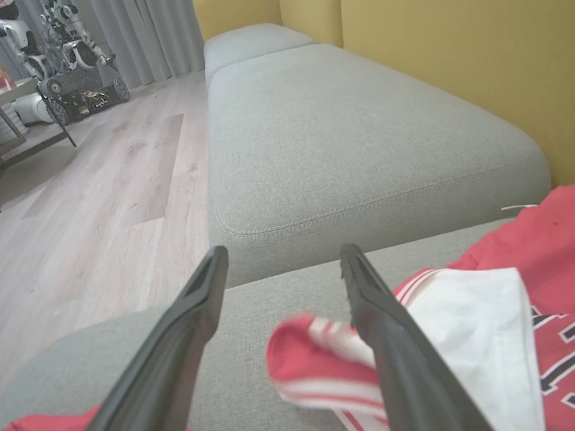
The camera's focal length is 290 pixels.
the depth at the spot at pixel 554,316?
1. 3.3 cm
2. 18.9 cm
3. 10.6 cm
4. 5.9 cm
2
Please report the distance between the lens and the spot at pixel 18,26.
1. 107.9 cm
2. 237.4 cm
2
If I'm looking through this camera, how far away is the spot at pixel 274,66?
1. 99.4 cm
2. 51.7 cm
1
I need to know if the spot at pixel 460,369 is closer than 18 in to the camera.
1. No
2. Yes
2
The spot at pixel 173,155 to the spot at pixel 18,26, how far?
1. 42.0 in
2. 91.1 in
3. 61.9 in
2
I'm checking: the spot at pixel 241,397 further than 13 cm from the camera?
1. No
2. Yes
2
